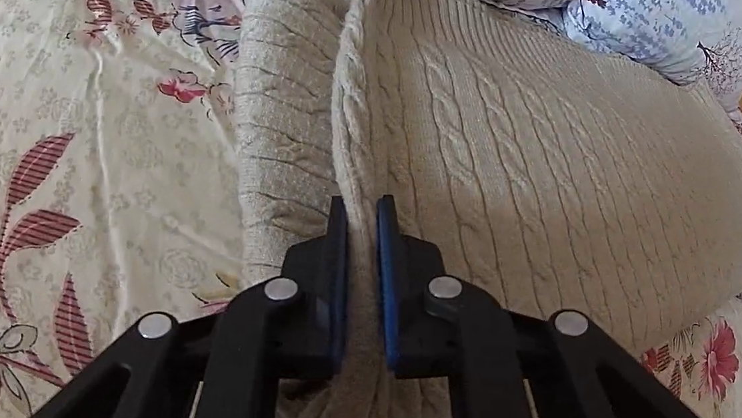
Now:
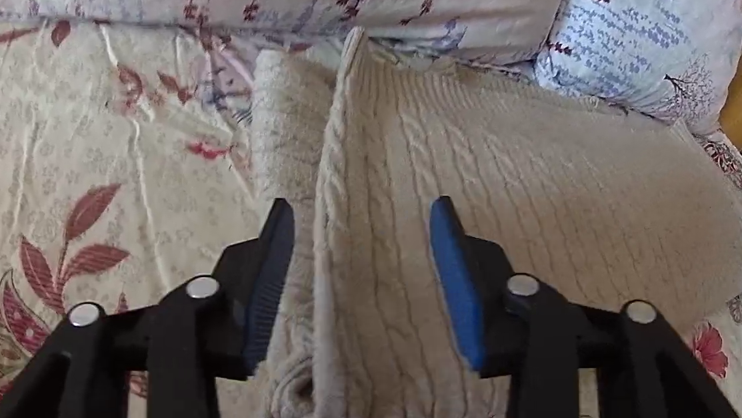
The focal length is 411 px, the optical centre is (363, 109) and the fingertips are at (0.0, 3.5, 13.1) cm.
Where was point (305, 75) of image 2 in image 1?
[307, 1]
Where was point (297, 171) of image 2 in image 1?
[290, 123]
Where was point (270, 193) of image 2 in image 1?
[257, 149]
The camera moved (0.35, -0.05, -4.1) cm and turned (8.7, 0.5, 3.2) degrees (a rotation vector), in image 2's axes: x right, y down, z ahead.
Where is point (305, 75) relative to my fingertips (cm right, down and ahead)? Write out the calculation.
Match in image 1: (307, 1)
Lens distortion: small
With the camera's turn undone = (307, 1) rotated by (-8.7, -0.5, -3.2) degrees = (301, 69)
Parallax in y = 69 - 75 = -6 px, too small to triangulate
Estimated depth: about 21.8 cm
Right of the camera = (x - centre x) * depth / focal length = (305 - 363) * 21.8 / 411 = -3.1 cm
Down from the camera = (y - centre y) * depth / focal length = (75 - 109) * 21.8 / 411 = -1.8 cm
From the fingertips = (right, down, depth) - fingertips = (-3.1, -1.8, 21.8) - (0.0, 3.5, 13.1) = (-3.1, -5.3, 8.7) cm
Between the fingers? no
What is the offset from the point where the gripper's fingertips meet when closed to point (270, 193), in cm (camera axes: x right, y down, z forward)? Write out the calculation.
Match in image 1: (257, 149)
Lens distortion: small
With the camera's turn undone = (257, 149) rotated by (-8.7, -0.5, -3.2) degrees = (254, 220)
Parallax in y = 220 - 193 = 27 px
Pixels from centre = 220 - 109 = 111 px
Depth = (focal length * move down - pixels from centre * move ahead) / parallax = (411 * (-0.05) - 111 * (-4.1)) / 27 = (-20.55 - (-455.1)) / 27 = 434.55 / 27 = 16.1 cm
Right of the camera: about -3.8 cm
Down from the camera: about 3.4 cm
From the fingertips = (right, down, depth) - fingertips = (-3.8, 3.4, 16.1) - (0.0, 3.5, 13.1) = (-3.8, -0.1, 3.0) cm
Between the fingers? no
